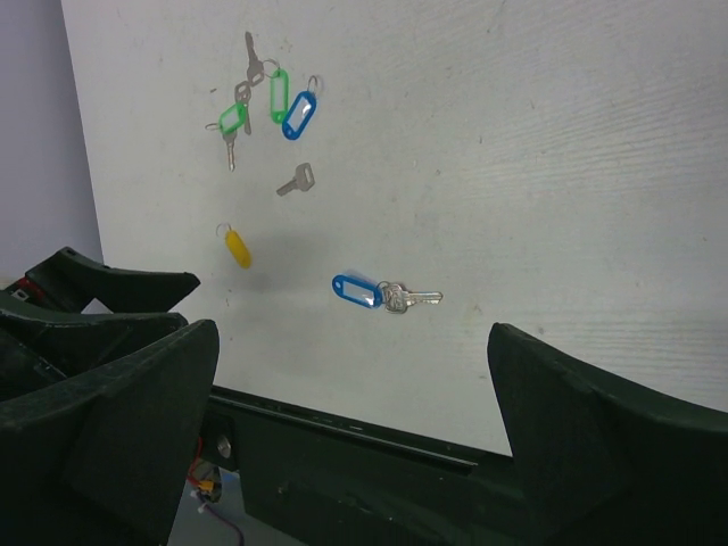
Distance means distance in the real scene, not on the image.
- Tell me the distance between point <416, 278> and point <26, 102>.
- around 76.1cm
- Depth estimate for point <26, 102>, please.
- around 72.8cm
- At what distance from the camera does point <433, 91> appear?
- around 31.4cm
